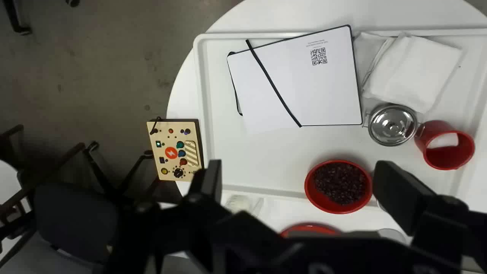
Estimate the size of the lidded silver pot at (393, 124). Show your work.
Real size: about 10.5 cm
Edge pixels: (389, 146), (396, 103)
Size in the image = sqrt((396 - 389)^2 + (146 - 103)^2) = 44 px
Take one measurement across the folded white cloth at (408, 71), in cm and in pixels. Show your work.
Real size: about 14.9 cm
Edge pixels: (380, 56), (441, 90)
Size in the image = sqrt((441 - 380)^2 + (90 - 56)^2) = 70 px
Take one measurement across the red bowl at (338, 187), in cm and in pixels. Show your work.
Real size: about 14.6 cm
Edge pixels: (338, 160), (338, 214)
Size in the image = 214 - 160 = 54 px
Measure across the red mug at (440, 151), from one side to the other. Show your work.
Real size: about 9.9 cm
Edge pixels: (432, 167), (453, 128)
Size in the image = sqrt((453 - 432)^2 + (167 - 128)^2) = 44 px
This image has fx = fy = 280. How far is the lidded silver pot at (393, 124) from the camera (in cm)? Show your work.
Depth = focal length * real size / size in the image = 280 * 10.5 / 44 = 66.8 cm
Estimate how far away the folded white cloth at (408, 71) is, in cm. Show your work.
Depth = focal length * real size / size in the image = 280 * 14.9 / 70 = 59.6 cm
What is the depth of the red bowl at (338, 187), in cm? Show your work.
Depth = focal length * real size / size in the image = 280 * 14.6 / 54 = 75.7 cm
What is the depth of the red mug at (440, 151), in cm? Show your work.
Depth = focal length * real size / size in the image = 280 * 9.9 / 44 = 63.0 cm
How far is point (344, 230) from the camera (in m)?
0.830
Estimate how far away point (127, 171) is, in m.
1.946
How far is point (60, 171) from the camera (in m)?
2.087
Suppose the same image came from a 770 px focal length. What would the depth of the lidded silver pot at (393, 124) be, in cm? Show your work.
Depth = focal length * real size / size in the image = 770 * 10.5 / 44 = 183.8 cm
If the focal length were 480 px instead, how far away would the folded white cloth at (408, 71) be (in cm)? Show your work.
Depth = focal length * real size / size in the image = 480 * 14.9 / 70 = 102.2 cm
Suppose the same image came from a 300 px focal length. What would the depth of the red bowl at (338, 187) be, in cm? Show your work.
Depth = focal length * real size / size in the image = 300 * 14.6 / 54 = 81.1 cm
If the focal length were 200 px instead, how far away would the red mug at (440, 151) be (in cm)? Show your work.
Depth = focal length * real size / size in the image = 200 * 9.9 / 44 = 45.0 cm
